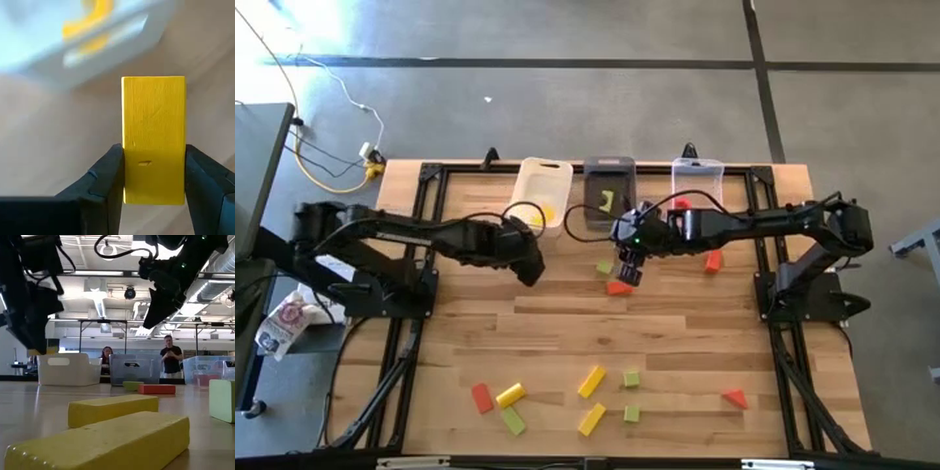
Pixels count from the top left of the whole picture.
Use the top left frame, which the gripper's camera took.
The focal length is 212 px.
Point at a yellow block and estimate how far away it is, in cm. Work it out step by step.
Position in the image: (152, 134)
Opposite edges: (154, 76), (154, 204)
Size in the image = 204 - 76 = 128 px
True size ~ 5.8 cm
Depth = focal length * true size / size in the image = 212 * 5.8 / 128 = 9.6 cm
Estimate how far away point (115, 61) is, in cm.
17.3
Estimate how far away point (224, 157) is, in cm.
18.3
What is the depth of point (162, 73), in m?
0.195
